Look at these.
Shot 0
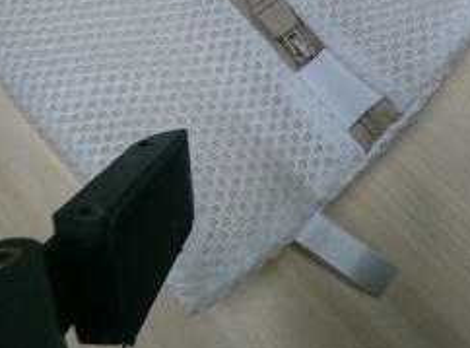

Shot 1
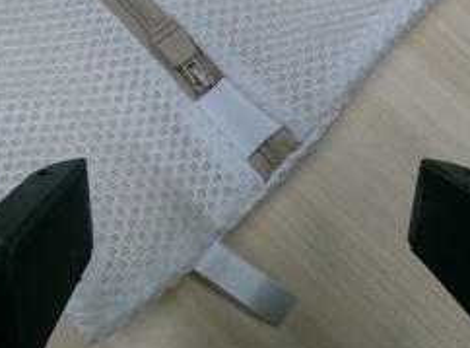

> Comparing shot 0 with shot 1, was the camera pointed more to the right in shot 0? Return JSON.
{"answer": "no"}
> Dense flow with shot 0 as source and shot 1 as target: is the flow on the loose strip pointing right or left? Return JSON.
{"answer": "left"}
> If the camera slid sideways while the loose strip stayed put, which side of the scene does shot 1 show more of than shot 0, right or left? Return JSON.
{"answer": "right"}
